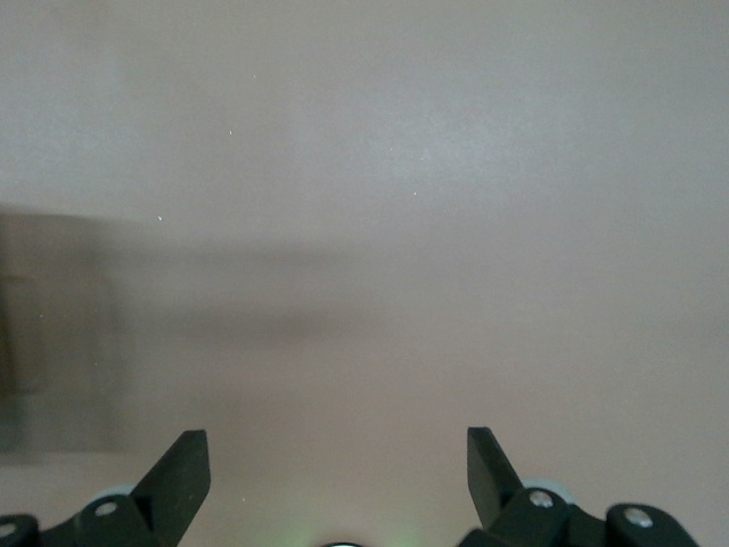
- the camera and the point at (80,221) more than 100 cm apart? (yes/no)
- no
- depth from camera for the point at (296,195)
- The depth is 58.8 cm.
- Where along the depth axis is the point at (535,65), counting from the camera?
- Somewhere near 55.4 cm.
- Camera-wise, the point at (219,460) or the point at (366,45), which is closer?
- The point at (366,45) sits closer.
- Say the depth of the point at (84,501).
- 68.2 cm.
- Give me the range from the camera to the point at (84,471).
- Maybe 67.2 cm.
